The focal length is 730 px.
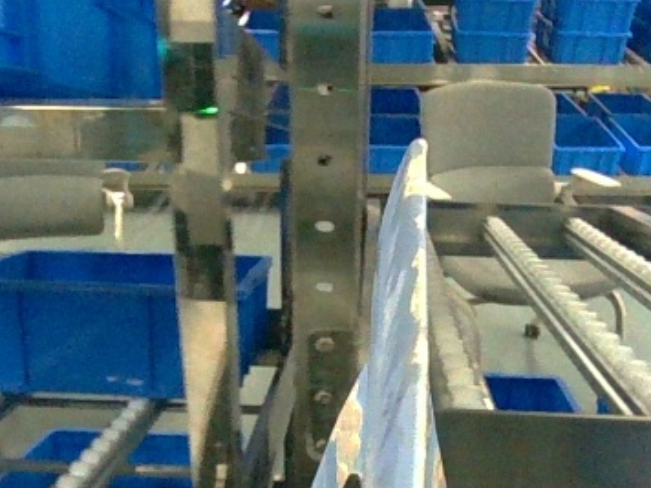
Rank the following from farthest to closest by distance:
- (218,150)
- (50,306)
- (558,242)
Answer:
(558,242), (50,306), (218,150)

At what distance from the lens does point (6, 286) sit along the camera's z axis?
1.03 meters

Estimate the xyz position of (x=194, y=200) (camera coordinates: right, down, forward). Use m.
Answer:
(-0.092, -0.030, 0.524)

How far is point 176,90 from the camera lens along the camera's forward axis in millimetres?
498

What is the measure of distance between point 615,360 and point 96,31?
1.805 feet

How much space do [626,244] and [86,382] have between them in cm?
89.4

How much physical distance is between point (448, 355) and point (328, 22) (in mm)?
303

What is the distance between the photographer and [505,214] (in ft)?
4.42

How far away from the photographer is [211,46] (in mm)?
490

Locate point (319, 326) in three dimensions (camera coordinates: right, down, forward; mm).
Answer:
(-5, 68, 594)

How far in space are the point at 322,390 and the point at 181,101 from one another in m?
0.26

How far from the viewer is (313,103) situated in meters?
0.53

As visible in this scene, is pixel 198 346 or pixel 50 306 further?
pixel 50 306

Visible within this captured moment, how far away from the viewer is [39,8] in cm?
54.6

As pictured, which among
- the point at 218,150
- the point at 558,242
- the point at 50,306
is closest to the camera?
the point at 218,150

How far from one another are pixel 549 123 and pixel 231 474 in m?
1.63

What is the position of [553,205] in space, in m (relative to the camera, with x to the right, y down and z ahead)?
(0.413, -0.067, 1.350)

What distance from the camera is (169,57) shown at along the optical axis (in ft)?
1.61

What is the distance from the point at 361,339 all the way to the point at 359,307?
3.1 cm

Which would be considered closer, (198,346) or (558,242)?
(198,346)

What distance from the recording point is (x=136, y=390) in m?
1.06

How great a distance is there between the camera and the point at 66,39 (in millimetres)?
595
